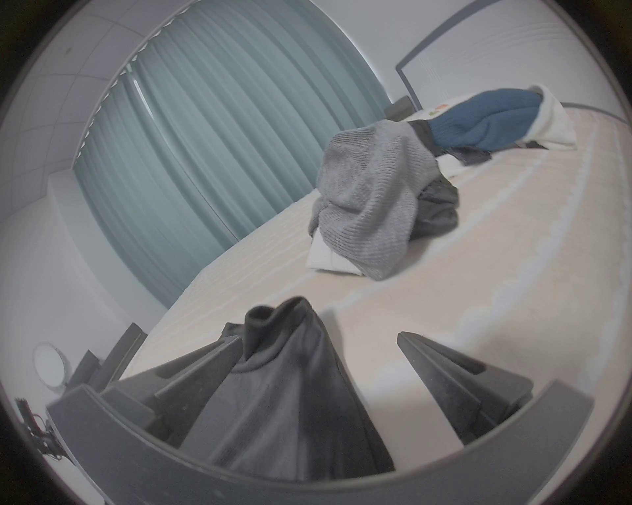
depth at the spot at pixel <471, 251> = 10.7cm
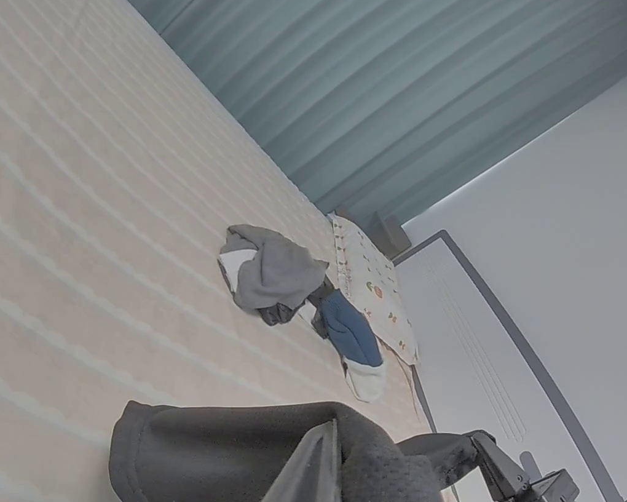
depth at the spot at pixel <452, 395> = 99.8cm
